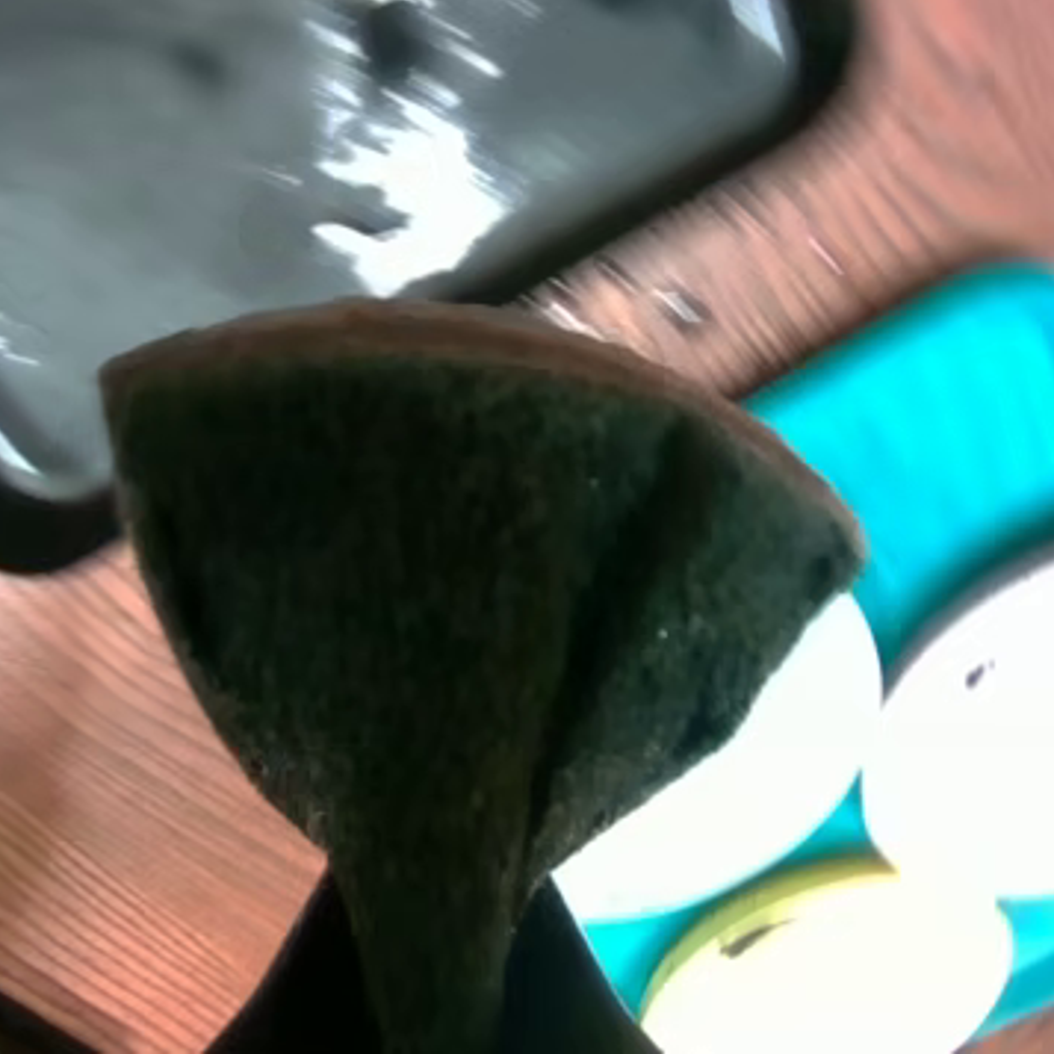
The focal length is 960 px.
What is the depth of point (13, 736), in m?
0.343
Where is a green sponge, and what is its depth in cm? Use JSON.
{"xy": [497, 556], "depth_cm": 7.1}
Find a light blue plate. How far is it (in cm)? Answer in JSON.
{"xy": [963, 417], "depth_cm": 32.9}
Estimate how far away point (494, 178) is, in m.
0.266
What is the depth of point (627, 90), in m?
0.260
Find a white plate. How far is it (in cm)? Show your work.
Pixel: (745, 804)
Endpoints: (618, 916), (879, 659)
Apparent size = sqrt((879 - 618)^2 + (916 - 659)^2) = 366 px
Physical size: about 15.4 cm
Distance from the camera = focal length * physical size / apparent size = 960 * 15.4 / 366 = 40.4 cm
